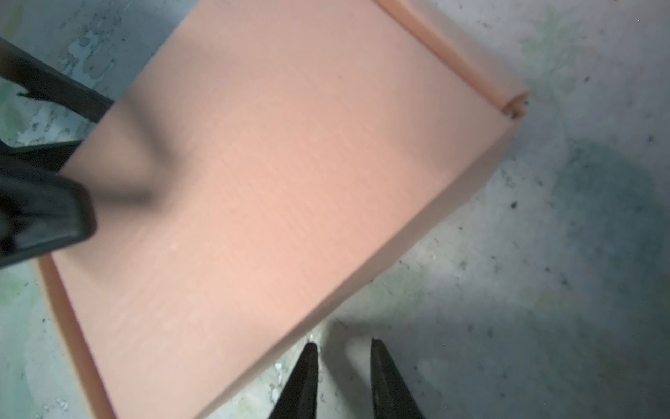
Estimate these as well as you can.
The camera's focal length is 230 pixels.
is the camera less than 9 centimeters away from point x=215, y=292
Yes.
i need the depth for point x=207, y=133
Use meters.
About 0.08 meters.
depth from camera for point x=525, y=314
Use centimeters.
About 9 centimeters.
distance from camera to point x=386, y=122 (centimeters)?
About 6 centimeters.
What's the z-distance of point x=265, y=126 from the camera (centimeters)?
About 7 centimeters.
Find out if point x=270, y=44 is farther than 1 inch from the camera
Yes.
